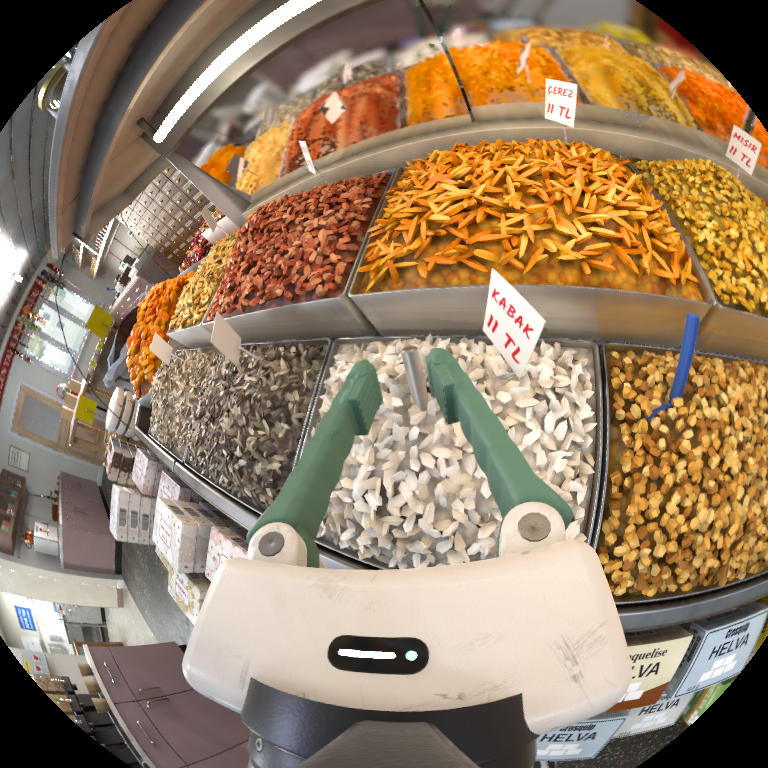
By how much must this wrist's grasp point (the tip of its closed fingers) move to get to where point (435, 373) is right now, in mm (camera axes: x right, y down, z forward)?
(16, -2, -26)

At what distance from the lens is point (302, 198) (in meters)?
0.333

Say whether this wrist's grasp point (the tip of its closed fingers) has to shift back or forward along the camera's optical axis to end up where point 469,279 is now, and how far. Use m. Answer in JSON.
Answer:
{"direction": "forward", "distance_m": 0.051}

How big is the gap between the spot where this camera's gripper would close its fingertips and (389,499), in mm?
96

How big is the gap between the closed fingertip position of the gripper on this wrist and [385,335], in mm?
173

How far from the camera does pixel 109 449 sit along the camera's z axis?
0.641 meters

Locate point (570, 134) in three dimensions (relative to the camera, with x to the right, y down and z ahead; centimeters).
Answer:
(27.8, -37.2, 22.1)

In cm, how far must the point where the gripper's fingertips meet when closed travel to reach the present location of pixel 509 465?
10.3

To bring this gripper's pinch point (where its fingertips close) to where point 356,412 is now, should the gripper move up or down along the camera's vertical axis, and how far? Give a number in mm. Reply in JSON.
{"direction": "down", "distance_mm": 19}

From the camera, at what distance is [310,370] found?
13.74 inches

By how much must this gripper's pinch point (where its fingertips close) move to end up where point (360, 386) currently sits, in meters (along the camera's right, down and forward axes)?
(-0.025, 0.005, -0.025)

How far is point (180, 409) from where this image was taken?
0.455m

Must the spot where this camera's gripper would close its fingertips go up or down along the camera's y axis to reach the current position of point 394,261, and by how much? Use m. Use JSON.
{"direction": "up", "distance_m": 0.118}

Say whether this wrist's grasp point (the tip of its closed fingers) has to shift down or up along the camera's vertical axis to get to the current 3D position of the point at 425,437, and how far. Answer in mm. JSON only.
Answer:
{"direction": "down", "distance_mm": 45}

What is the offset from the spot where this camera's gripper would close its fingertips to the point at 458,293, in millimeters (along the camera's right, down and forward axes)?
(54, -77, 56)

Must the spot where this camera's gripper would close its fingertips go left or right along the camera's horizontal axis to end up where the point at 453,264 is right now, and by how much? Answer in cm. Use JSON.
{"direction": "right", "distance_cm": 5.0}

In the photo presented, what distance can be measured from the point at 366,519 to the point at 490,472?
14.7 centimetres

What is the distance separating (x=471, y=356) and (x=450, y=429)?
0.068 meters

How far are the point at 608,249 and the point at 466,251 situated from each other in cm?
13.0

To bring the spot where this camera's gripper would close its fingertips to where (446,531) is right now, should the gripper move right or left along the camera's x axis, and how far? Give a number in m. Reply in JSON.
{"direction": "right", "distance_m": 0.034}
